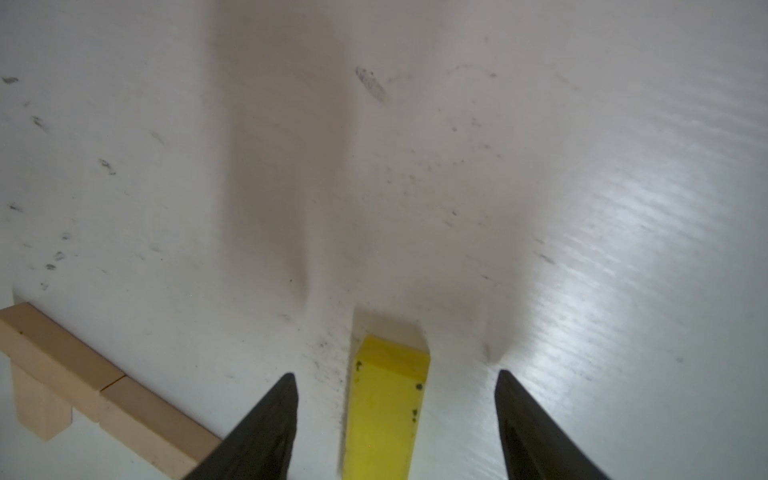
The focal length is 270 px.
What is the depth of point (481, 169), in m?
0.090
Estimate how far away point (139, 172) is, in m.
0.126
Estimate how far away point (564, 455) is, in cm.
6.2
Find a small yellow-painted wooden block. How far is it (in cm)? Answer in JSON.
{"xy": [386, 415], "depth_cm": 10.5}
